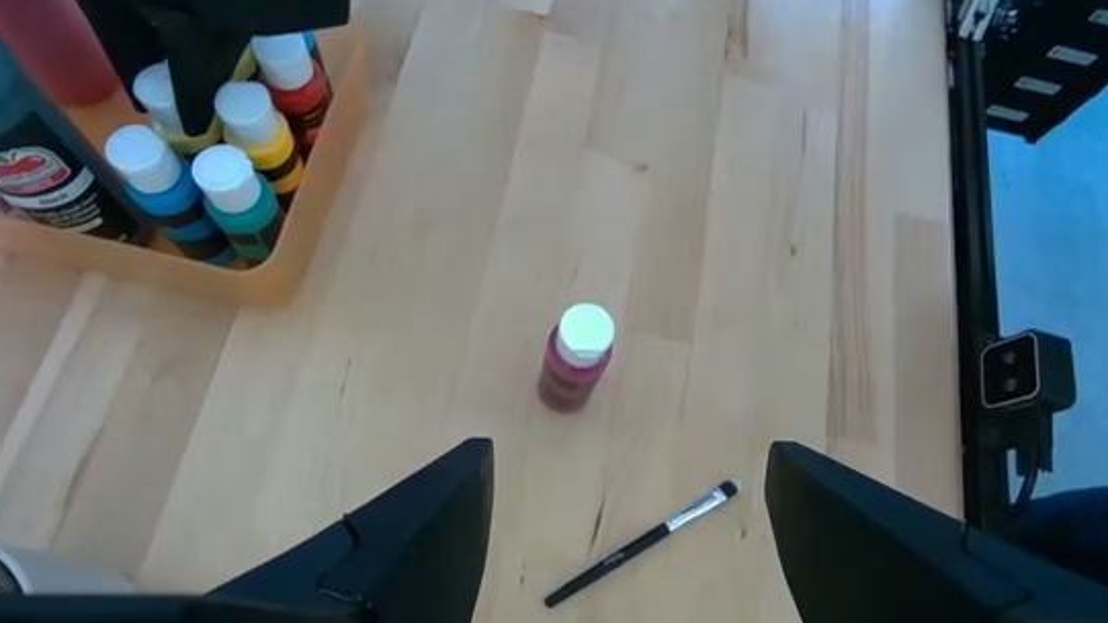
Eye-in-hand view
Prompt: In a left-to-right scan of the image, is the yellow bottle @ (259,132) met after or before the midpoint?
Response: before

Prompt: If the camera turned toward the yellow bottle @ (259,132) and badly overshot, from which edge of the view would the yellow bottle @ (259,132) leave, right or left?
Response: right

